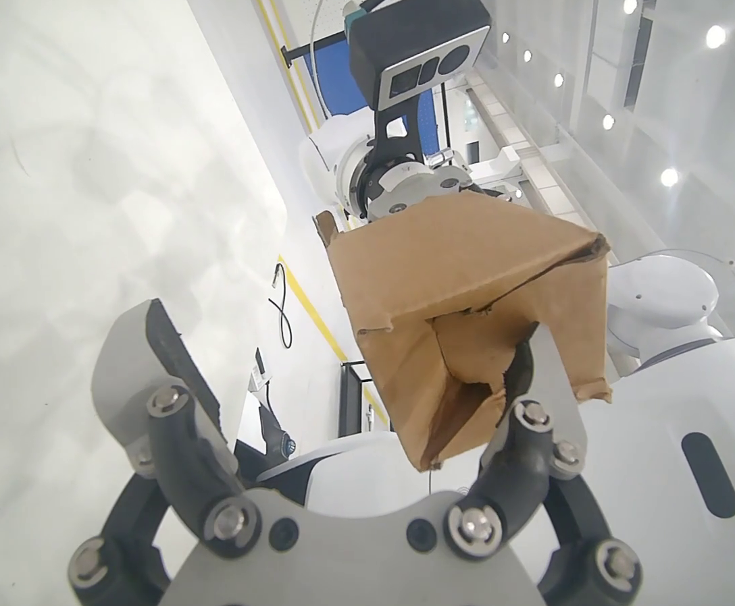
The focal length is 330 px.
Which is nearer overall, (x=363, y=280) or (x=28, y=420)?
(x=363, y=280)

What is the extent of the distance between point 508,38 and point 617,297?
732.2 cm

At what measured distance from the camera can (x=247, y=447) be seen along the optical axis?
72.9 centimetres

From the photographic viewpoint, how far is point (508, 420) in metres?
0.082

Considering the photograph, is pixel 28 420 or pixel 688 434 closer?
pixel 28 420

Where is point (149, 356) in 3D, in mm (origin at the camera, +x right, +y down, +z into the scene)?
(-57, 14, 81)

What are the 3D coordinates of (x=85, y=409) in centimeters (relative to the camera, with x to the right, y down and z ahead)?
(-19.0, 7.2, 20.2)

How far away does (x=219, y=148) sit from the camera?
0.407m

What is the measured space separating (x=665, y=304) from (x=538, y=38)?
21.980ft

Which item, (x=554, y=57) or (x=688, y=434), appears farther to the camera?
(x=554, y=57)

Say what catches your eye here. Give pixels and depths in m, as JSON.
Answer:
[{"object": "carton", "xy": [469, 268], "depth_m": 0.108}]

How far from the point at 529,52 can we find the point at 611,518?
703.8cm

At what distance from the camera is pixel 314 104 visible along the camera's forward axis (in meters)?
2.784

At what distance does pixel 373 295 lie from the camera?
0.109 metres

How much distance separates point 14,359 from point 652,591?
49.4 centimetres

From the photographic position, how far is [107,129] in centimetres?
24.8

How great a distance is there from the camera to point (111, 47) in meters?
0.257

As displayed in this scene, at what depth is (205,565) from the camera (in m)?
0.051
